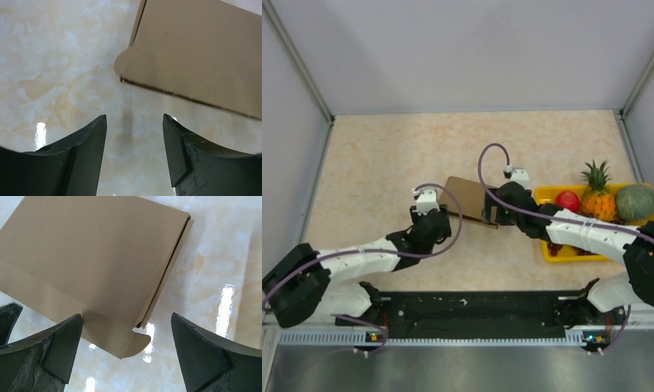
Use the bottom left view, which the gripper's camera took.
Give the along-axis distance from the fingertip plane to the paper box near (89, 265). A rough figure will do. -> Roughly 5 centimetres ahead of the tips.
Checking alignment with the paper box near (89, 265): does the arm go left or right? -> I'd say left.
